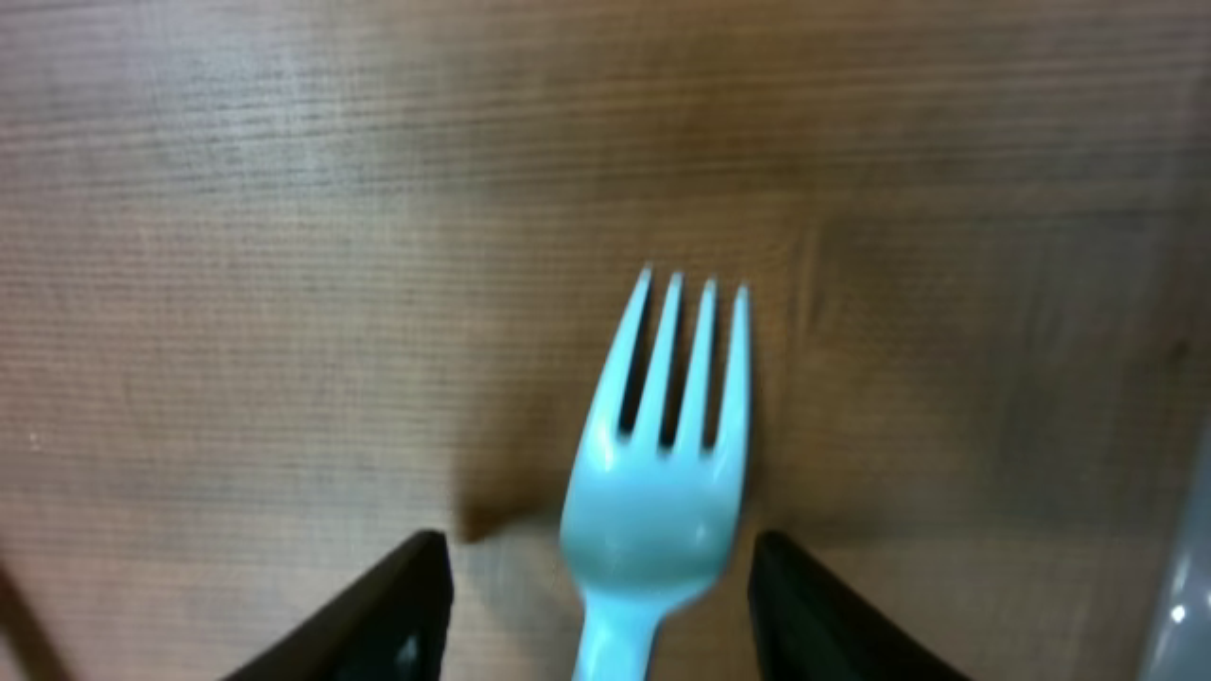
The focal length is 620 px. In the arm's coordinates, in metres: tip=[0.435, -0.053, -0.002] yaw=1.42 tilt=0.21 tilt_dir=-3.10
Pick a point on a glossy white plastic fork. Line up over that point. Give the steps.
Glossy white plastic fork: at (653, 494)
Going straight down, the gripper lands at: (600, 559)
Offset right in the picture ≈ 0.007 m
Offset up in the picture ≈ 0.012 m
Picture right, in the arm's axes = (cos(yaw), sin(yaw)) = (cos(1.42), sin(1.42)) = (0.150, 0.989)
Picture up, in the arm's axes = (-sin(yaw), cos(yaw)) = (-0.989, 0.150)
Move = offset right × picture right + offset up × picture up = 0.007 × (0.150, 0.989) + 0.012 × (-0.989, 0.150) = (-0.011, 0.009) m
Goal = tip + move = (0.435, -0.053) + (-0.011, 0.009) = (0.424, -0.044) m
Length of the move = √((-0.011)² + 0.009²) = 0.014 m
Lined up before the move (within 0.02 m)? 0.014 < 0.02, so yes
